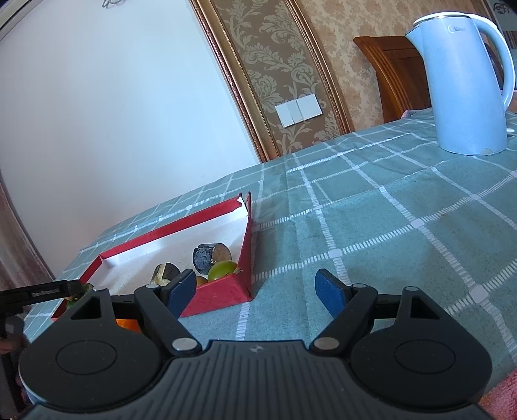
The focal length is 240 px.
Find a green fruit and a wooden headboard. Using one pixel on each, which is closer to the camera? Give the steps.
Green fruit: pixel (222, 270), depth ≈ 21.6 cm
Wooden headboard: pixel (391, 74), depth ≈ 79.9 cm
Depths: 21.6 < 79.9
Closer: green fruit
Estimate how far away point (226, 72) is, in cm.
75.1
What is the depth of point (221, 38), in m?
0.707
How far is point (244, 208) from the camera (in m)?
0.369
